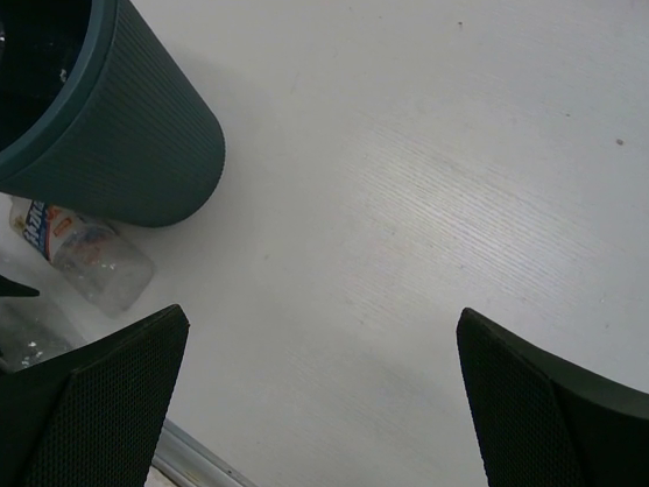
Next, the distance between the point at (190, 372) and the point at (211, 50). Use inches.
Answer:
14.7 inches.
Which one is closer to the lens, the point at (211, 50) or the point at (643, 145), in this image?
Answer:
The point at (643, 145).
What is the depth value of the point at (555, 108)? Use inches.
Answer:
17.8 inches.
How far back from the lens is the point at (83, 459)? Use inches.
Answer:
3.5 inches.
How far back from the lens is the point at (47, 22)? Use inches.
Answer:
16.4 inches.
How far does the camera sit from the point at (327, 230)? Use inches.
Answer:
18.9 inches.
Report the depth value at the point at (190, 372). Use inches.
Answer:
19.1 inches.
